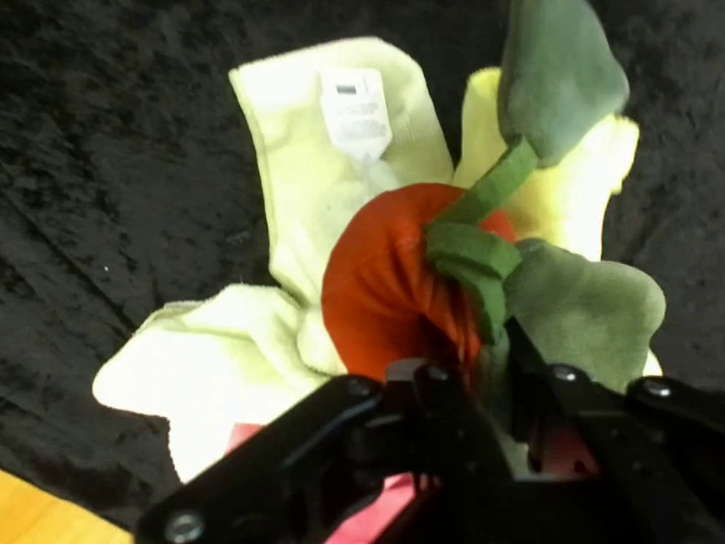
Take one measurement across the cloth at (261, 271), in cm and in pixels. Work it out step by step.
Real span ~ 24.1 cm
Edges: (169, 442), (385, 43)
Apparent span = sqrt((385 - 169)**2 + (442 - 43)**2) = 454 px
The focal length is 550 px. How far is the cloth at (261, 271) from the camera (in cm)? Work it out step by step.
Depth = focal length * real span / apparent span = 550 * 24.1 / 454 = 29.2 cm
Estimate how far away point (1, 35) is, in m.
0.270
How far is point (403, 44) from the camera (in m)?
0.292
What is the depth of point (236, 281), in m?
0.326
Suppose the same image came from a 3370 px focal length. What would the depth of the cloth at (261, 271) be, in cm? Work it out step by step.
Depth = focal length * real span / apparent span = 3370 * 24.1 / 454 = 178.9 cm
